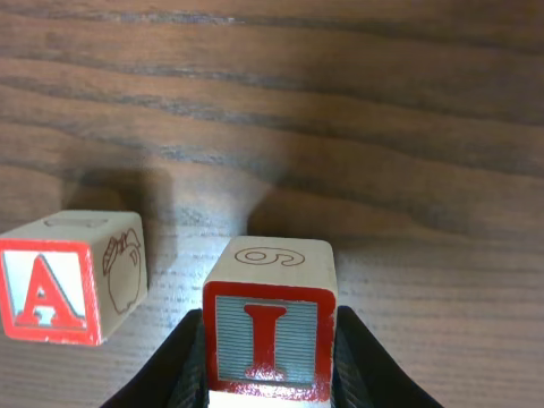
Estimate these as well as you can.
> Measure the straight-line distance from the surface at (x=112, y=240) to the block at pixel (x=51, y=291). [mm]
About 20 mm apart.
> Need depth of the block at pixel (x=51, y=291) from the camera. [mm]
I'd say 96 mm.
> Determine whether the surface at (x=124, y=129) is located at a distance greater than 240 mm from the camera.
no
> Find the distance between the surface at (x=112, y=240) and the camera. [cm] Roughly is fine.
I'd estimate 10 cm.
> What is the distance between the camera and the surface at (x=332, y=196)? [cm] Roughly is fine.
It's 11 cm away.
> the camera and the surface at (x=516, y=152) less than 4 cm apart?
no
